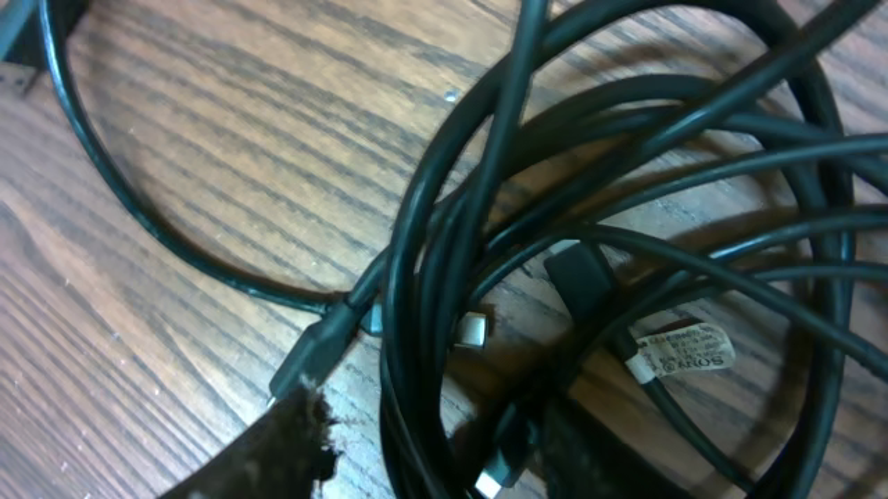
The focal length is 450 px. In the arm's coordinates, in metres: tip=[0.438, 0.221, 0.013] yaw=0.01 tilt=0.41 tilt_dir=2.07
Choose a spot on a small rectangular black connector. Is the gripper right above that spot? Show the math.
Small rectangular black connector: at (22, 63)
Spot straight below the gripper: (439, 412)
Offset right in the image: about -0.137 m
Offset up in the image: about 0.087 m
Image right, in the arm's axes = (cos(yaw), sin(yaw)) = (cos(0.01), sin(0.01)) = (1.000, 0.010)
Image up, in the arm's axes = (-sin(yaw), cos(yaw)) = (-0.010, 1.000)
Move = offset right * image right + offset up * image up = -0.137 * (1.000, 0.010) + 0.087 * (-0.010, 1.000) = (-0.138, 0.086) m
Goal = tip + move = (0.438, 0.221) + (-0.138, 0.086) = (0.300, 0.307) m
Distance to move = sqrt((-0.138)^2 + 0.086^2) = 0.163 m
Lined up (within 0.02 m)? 0.163 >= 0.02, so no
